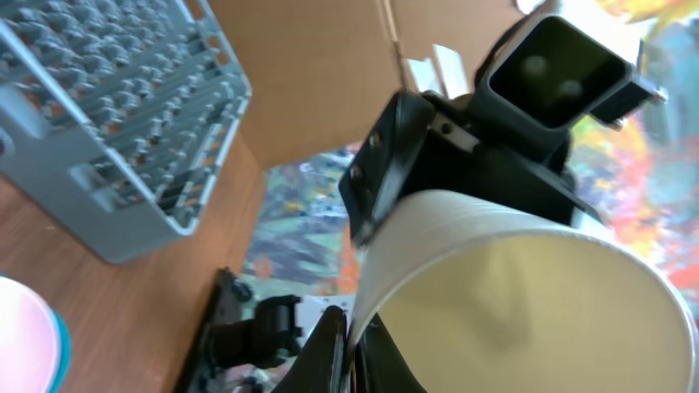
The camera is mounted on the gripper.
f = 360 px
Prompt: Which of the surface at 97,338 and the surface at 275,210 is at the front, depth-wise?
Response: the surface at 97,338

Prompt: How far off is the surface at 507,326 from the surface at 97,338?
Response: approx. 43.3 centimeters

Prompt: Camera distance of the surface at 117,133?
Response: approx. 47.3 centimeters

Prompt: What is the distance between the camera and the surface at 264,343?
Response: approx. 45.7 centimeters

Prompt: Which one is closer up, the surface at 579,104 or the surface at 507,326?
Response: the surface at 507,326

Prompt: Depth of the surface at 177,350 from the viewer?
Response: approx. 49.2 centimeters

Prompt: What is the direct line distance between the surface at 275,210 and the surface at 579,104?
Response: approx. 98.0 centimeters

